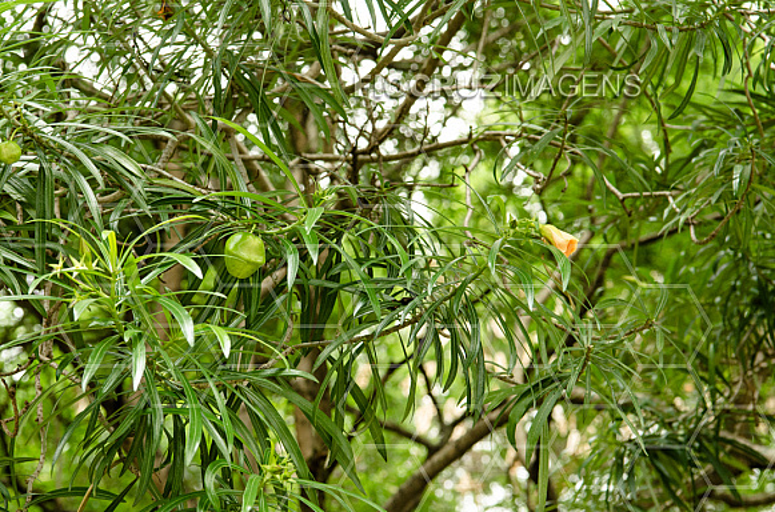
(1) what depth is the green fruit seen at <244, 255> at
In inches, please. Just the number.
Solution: 33.1
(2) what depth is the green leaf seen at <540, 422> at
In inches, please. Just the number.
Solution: 36.9
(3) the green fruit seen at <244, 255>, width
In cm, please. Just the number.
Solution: 3.5
